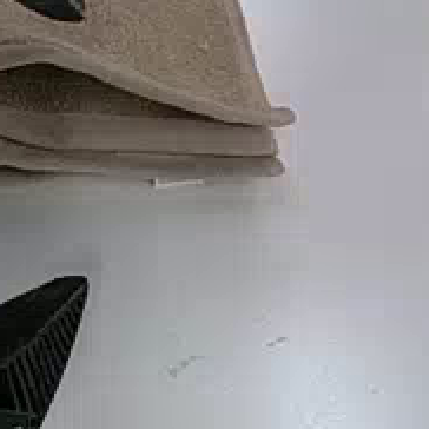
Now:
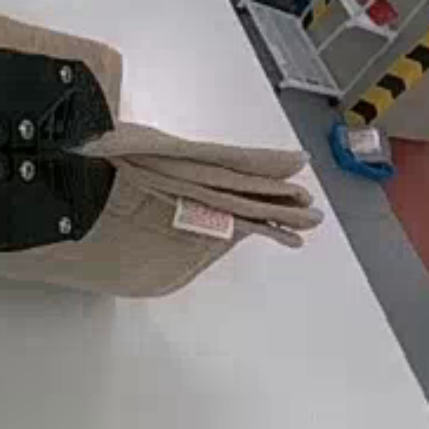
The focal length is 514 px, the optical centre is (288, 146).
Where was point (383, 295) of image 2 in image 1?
out of view
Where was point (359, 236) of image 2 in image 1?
hidden
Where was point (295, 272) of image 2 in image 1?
[403, 71]
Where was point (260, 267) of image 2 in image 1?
[366, 58]
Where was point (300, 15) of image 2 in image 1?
out of view
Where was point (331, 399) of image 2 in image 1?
out of view
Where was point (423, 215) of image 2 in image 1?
out of view
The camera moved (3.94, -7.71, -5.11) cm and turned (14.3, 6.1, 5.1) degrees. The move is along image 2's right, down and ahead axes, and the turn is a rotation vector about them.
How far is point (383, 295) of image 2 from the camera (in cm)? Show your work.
In image 1: out of view, so can't triangulate
Depth ≈ 192.4 cm
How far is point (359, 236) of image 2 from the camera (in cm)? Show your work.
In image 1: hidden, so can't triangulate
Depth ≈ 206.9 cm
